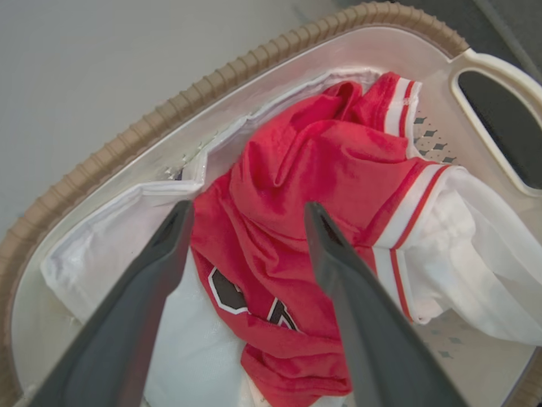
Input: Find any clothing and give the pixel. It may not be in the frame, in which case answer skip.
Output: (320, 170)
